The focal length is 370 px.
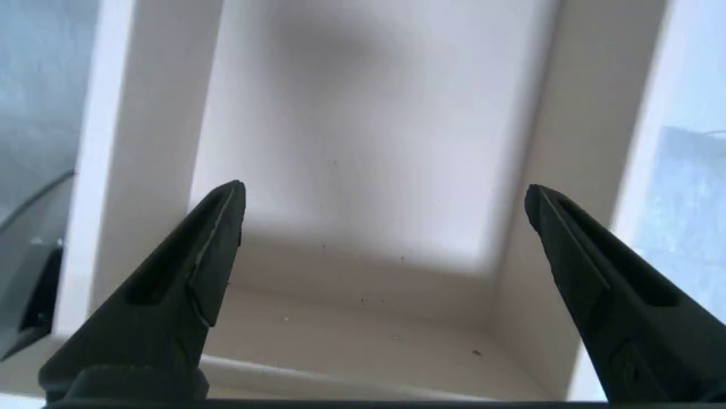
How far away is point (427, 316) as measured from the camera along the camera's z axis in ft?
1.285

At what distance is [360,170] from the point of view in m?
0.376

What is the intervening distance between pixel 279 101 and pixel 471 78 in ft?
0.618

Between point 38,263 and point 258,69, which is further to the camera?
point 38,263

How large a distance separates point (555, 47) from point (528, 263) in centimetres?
20.6

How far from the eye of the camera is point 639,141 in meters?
0.238

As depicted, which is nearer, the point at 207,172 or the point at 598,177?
the point at 598,177

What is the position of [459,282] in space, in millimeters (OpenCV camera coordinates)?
(102, 81, 389)

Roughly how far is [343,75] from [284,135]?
0.270 ft

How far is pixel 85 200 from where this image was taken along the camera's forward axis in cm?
23.3

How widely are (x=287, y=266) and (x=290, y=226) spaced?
3.9 centimetres

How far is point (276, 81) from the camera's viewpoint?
0.363 meters

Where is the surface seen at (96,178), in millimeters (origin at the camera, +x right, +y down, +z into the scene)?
(-167, -16, 233)

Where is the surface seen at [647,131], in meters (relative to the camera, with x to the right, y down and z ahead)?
(0.182, -0.047, 0.237)

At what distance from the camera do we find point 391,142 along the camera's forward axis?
0.375m

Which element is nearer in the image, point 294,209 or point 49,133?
point 294,209

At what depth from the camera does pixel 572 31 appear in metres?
0.330

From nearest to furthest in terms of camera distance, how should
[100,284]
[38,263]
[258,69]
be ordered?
[100,284]
[258,69]
[38,263]

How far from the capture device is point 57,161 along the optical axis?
713 mm

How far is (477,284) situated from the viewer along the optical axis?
388mm

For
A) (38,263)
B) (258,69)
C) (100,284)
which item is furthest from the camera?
(38,263)

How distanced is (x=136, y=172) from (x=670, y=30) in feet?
1.202
